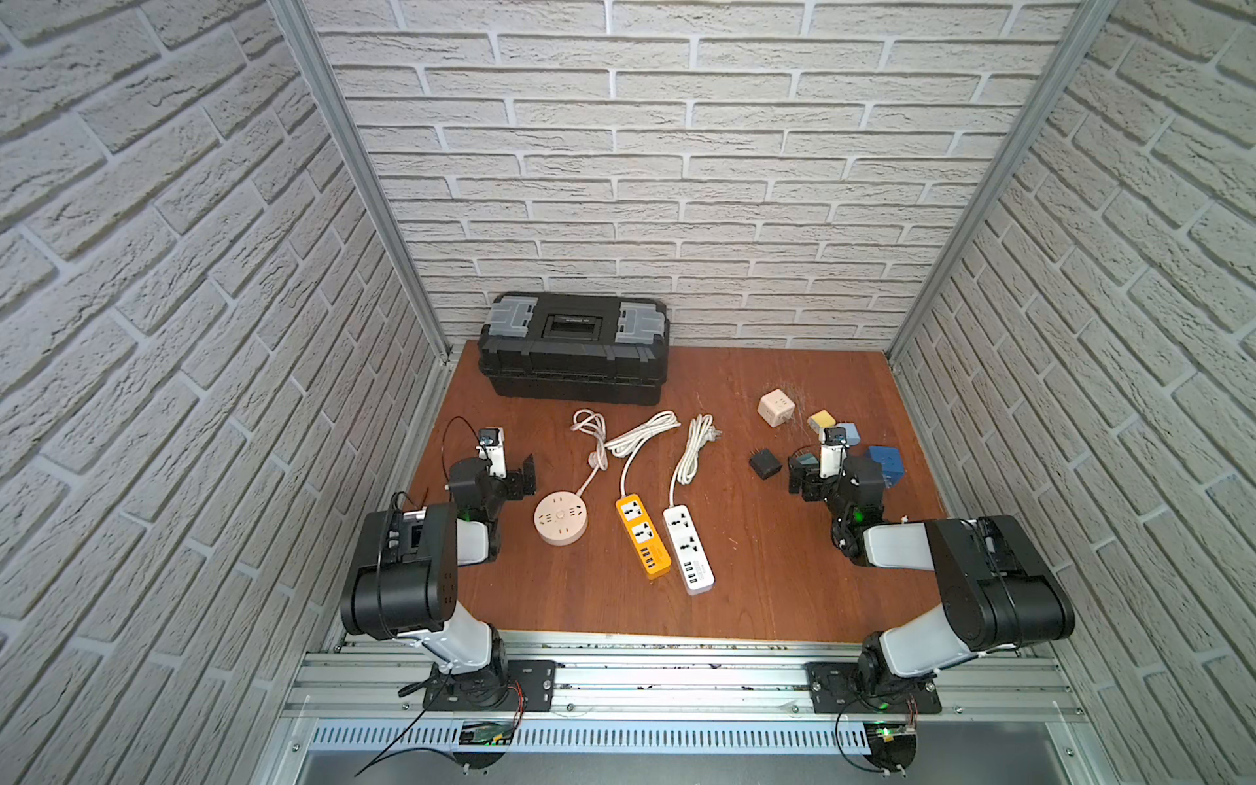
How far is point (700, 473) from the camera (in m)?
0.990
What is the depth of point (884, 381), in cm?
118.7
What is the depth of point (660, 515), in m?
0.923
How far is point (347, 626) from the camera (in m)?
0.452
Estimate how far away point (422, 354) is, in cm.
119.1
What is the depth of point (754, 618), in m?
0.829
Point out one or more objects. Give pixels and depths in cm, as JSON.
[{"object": "black plastic toolbox", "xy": [568, 348], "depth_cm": 100.0}]
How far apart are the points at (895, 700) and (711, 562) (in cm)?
33.8
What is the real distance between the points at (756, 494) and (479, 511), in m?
0.542
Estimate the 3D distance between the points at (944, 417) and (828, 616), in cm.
55.0
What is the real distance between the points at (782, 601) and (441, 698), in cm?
58.6
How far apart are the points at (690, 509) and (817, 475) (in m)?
0.249
